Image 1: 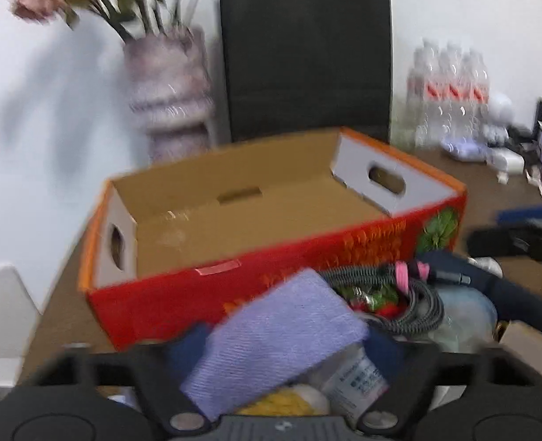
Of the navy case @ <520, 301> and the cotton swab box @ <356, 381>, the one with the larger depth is the navy case.
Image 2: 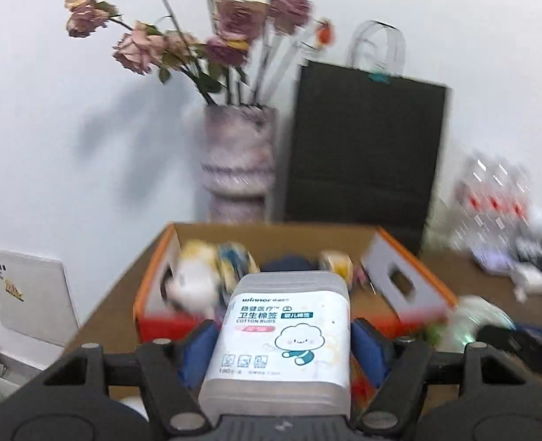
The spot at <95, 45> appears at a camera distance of 57.7cm.
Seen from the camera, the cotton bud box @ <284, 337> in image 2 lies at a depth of 11.0cm.
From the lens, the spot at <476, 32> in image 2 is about 49.6cm away.
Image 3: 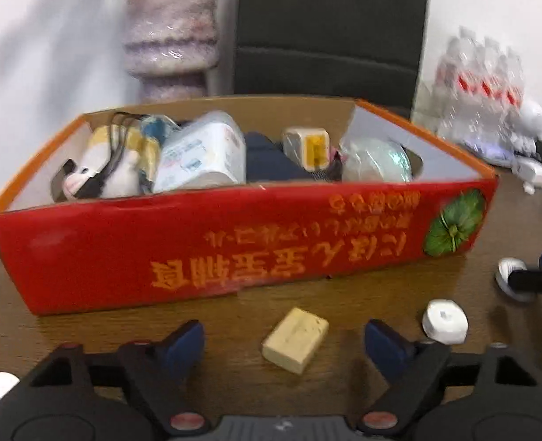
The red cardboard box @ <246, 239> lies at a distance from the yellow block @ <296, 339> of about 5.4cm.
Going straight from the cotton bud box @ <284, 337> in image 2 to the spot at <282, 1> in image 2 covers 43.2cm.
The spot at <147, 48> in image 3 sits 34.9cm from the camera.
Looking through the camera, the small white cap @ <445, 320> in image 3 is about 16.2cm away.
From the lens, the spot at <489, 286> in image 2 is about 49.2cm away.
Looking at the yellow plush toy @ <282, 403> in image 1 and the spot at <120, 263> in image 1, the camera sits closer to the yellow plush toy @ <282, 403> in image 1.
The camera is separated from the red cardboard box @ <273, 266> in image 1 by 21.8cm.
